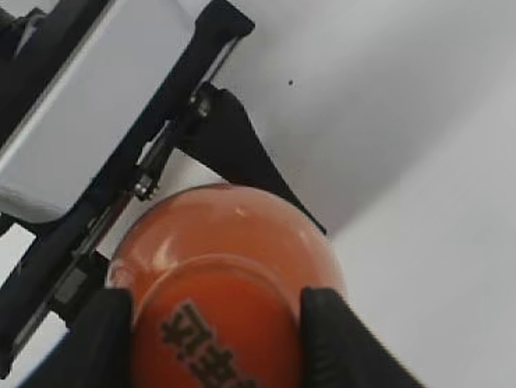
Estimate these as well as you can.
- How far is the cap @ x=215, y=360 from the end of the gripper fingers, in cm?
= 1.1
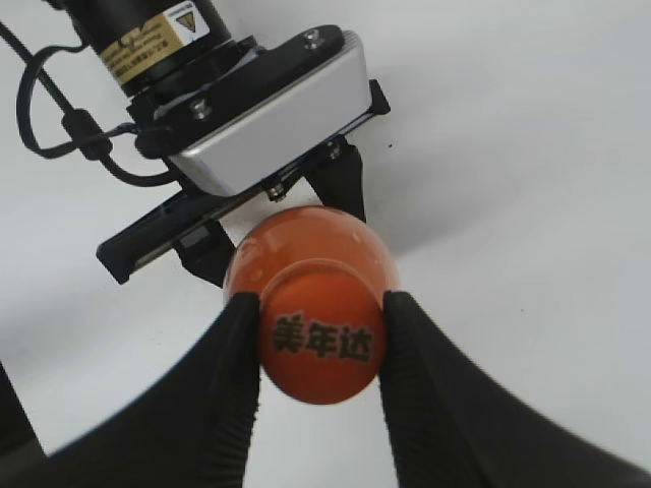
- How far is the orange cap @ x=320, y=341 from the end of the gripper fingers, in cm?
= 1.8
